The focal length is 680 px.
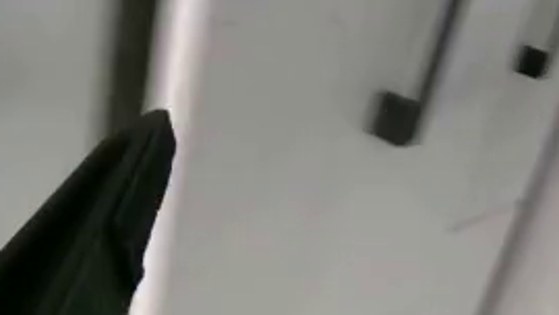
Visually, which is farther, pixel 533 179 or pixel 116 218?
pixel 533 179

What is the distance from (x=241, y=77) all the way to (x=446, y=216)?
0.647ft

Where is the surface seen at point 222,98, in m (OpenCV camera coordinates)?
(-0.021, -0.023, 0.279)

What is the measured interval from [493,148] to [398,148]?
9.5 centimetres

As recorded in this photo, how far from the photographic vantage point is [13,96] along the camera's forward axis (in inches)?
9.13

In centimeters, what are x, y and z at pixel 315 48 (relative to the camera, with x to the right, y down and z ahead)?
(1.7, -4.7, 29.8)

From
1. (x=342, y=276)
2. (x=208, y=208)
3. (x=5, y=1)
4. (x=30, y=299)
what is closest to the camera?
(x=30, y=299)

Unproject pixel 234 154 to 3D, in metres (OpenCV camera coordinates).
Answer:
(-0.017, -0.001, 0.296)

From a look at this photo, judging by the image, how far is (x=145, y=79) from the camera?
0.256 metres

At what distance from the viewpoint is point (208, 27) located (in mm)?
262

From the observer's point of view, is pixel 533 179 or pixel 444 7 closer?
pixel 444 7

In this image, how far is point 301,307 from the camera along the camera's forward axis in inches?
14.61

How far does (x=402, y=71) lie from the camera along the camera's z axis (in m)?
0.337

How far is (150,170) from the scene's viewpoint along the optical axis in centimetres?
12.2

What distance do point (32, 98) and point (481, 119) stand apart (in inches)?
10.21

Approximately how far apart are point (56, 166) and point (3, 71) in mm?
39

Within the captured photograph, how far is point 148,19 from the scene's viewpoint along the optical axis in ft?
0.810

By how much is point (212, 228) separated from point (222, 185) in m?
0.022

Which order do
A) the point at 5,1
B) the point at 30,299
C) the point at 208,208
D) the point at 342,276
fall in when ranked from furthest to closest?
1. the point at 342,276
2. the point at 208,208
3. the point at 5,1
4. the point at 30,299

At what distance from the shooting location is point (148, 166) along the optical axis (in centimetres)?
12.1

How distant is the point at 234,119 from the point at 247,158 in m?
0.021

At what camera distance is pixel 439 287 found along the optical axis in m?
0.456

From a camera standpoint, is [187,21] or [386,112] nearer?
[187,21]
